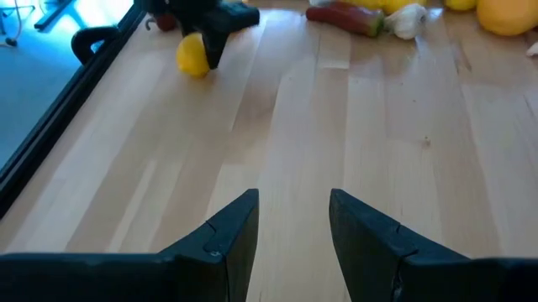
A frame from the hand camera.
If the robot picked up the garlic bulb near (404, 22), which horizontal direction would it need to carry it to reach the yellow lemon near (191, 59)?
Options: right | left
left
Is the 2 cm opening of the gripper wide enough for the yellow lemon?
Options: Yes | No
No
